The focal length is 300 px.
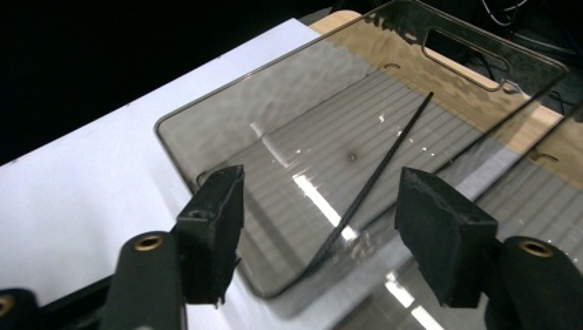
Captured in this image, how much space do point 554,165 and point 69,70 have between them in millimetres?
628

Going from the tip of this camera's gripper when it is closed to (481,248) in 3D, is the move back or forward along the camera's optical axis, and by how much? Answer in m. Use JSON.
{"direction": "back", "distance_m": 0.044}

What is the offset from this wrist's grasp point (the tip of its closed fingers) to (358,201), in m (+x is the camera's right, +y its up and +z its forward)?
(0.046, -0.021, 0.130)

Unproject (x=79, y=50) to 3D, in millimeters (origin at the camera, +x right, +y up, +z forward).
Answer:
(-331, 181, 463)

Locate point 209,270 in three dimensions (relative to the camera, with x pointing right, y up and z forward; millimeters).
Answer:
(-19, -25, 71)

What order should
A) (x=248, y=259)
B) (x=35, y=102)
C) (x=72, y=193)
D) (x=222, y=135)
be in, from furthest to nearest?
(x=35, y=102), (x=72, y=193), (x=222, y=135), (x=248, y=259)

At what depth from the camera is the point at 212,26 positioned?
0.593 meters

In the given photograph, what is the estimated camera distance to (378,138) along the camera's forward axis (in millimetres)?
280

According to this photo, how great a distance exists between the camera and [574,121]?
0.729 ft

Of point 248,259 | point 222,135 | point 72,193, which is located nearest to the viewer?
point 248,259

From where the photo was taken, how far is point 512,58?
0.232m

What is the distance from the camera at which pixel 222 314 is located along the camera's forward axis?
211 mm

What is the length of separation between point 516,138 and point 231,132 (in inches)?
9.94

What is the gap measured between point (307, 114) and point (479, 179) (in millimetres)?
165

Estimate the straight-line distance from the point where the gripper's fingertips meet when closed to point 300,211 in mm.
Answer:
138

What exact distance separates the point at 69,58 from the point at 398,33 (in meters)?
0.481

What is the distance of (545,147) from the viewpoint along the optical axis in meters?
0.248

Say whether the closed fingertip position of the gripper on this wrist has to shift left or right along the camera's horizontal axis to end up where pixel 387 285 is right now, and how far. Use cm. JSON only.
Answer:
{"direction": "right", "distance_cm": 5.8}

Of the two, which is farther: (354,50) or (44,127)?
(44,127)

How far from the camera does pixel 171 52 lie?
0.563 meters

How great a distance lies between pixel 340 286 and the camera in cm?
21.1

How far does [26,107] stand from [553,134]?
0.654 m

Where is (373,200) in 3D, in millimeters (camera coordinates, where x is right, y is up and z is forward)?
(68, -28, 244)

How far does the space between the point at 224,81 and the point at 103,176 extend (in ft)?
0.543

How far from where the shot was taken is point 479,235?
68 mm

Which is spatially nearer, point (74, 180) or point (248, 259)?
point (248, 259)

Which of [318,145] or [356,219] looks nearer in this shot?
[356,219]
